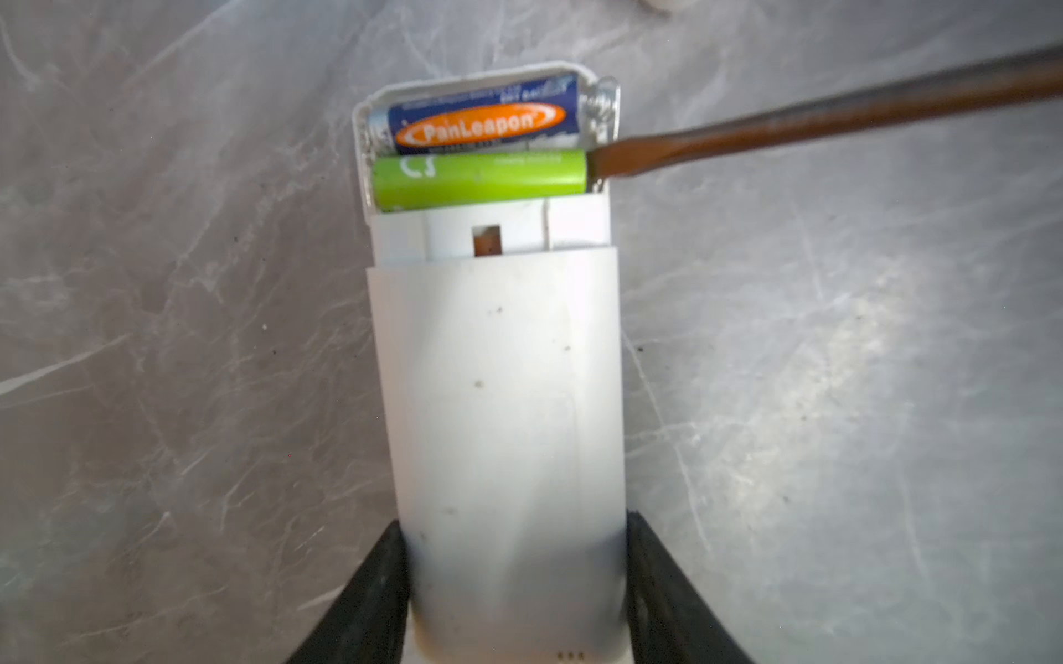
how long is the light green battery
In cm, please.
Answer:
4.3
Please tell me the depth of the orange label as seen from the camera. In cm, please.
Answer:
7.3
